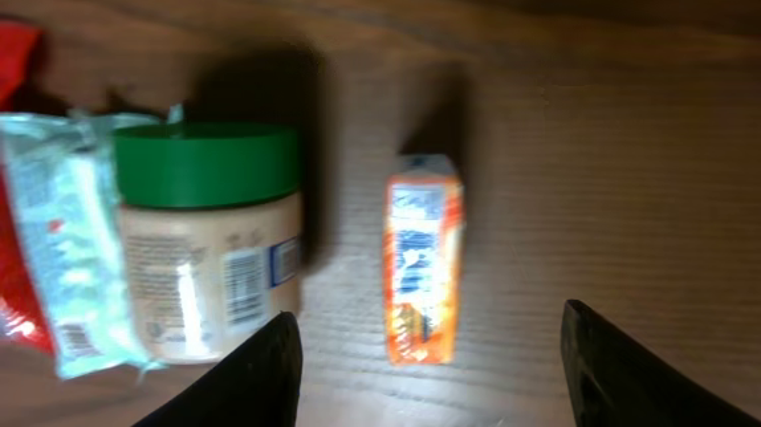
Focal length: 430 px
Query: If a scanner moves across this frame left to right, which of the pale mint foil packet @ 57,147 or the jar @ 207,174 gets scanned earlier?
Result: the pale mint foil packet
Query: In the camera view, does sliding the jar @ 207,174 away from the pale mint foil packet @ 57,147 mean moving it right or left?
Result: right
